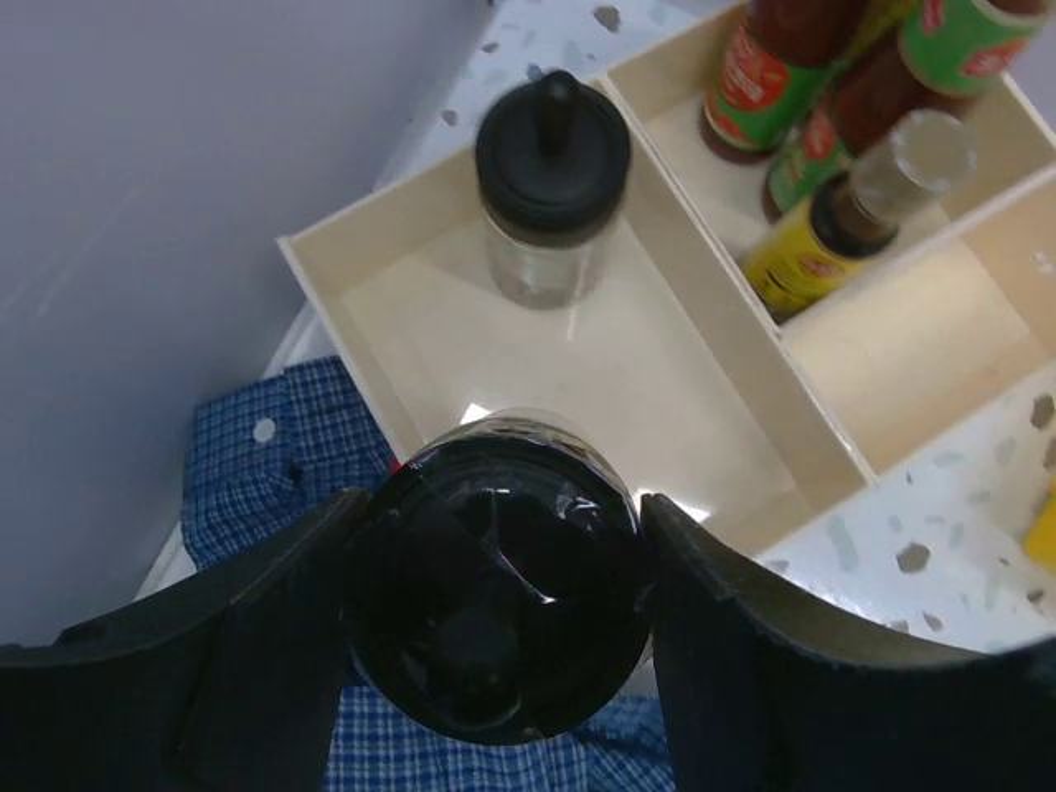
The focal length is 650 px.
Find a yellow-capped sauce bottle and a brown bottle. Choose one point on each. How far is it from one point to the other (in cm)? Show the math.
Yellow-capped sauce bottle: at (822, 243), depth ≈ 25.2 cm
Brown bottle: at (786, 45), depth ≈ 27.7 cm
Gap in the image plane ≈ 9.2 cm
Depth gap = 27.7 − 25.2 = 2.5 cm
Total distance = √(gap in the image plane² + depth gap²) = √(9.2² + 2.5²) = 9.5 cm
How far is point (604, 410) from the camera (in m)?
0.34
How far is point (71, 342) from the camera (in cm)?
23.6
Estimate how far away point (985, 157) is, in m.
0.33
